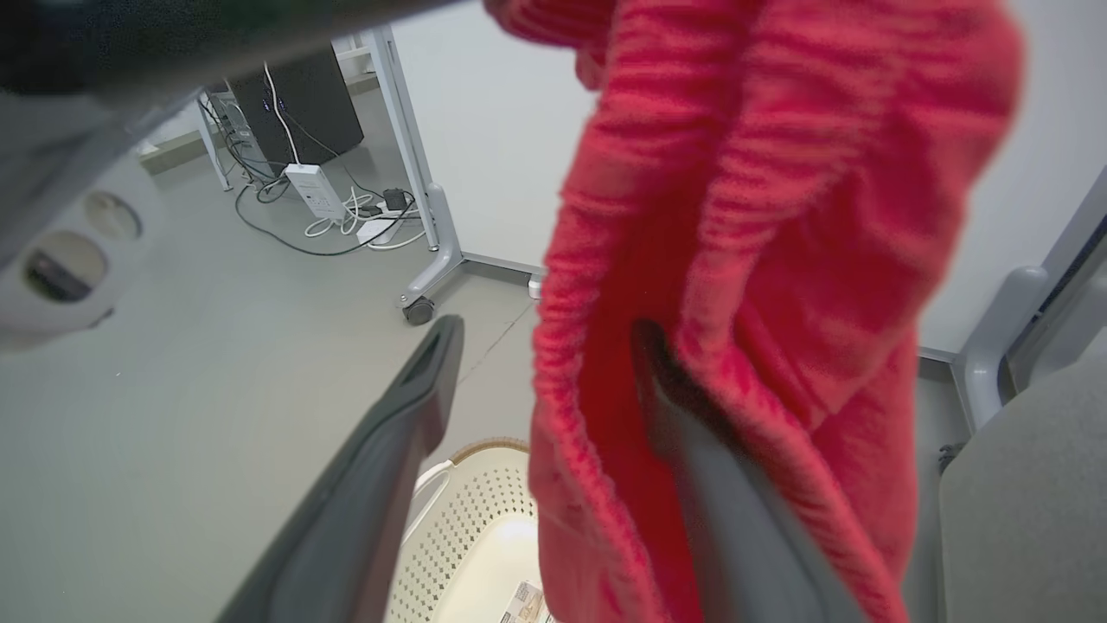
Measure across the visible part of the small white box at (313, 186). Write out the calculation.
Physical span ≈ 18.7 cm
Edges: (298, 164), (335, 220)
Span in pixels = √((335 - 298)² + (220 - 164)²) = 67 px
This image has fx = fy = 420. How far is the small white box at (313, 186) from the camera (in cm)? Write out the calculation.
Depth = focal length × physical span / span in pixels = 420 × 18.7 / 67 = 117.2 cm
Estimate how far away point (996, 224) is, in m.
0.481
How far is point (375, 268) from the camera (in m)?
1.099
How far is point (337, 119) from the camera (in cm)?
193.6
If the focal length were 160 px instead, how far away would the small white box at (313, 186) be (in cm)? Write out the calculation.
Depth = focal length × physical span / span in pixels = 160 × 18.7 / 67 = 44.7 cm
